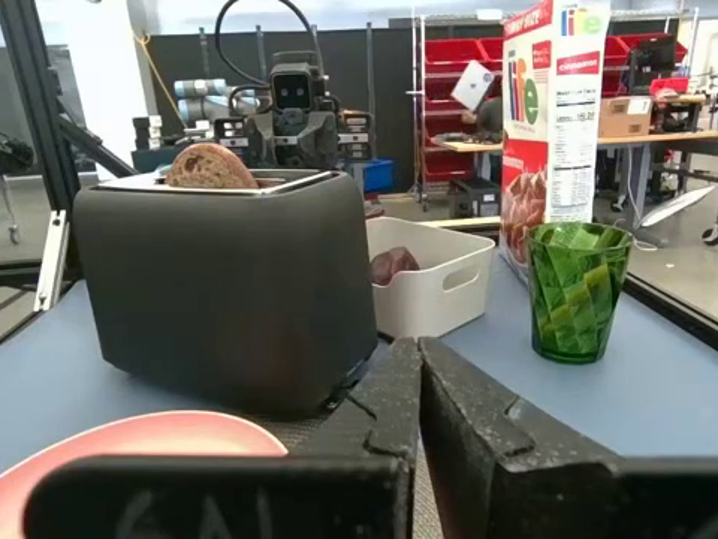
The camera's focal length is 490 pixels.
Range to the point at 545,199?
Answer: 0.50 meters
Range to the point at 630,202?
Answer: 3.37 meters
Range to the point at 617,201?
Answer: 3.68 meters
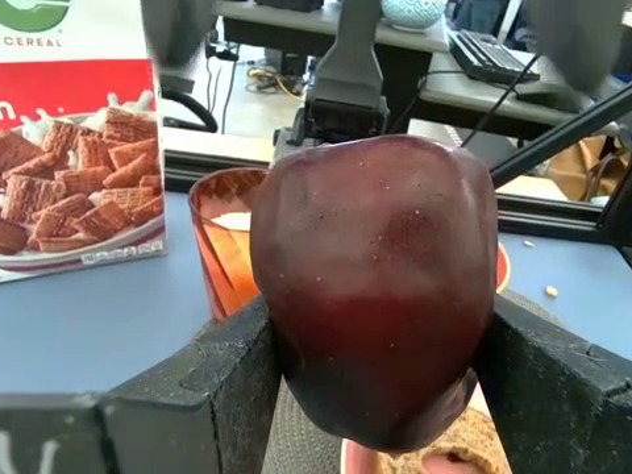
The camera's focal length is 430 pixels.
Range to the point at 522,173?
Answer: 0.47 meters
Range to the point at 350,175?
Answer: 0.08 meters
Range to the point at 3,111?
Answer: 0.29 meters
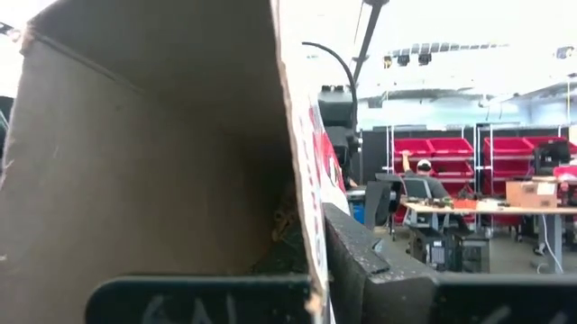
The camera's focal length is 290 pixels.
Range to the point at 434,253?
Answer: 2.57 meters
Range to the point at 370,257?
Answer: 0.06 meters
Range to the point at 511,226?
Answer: 3.85 meters
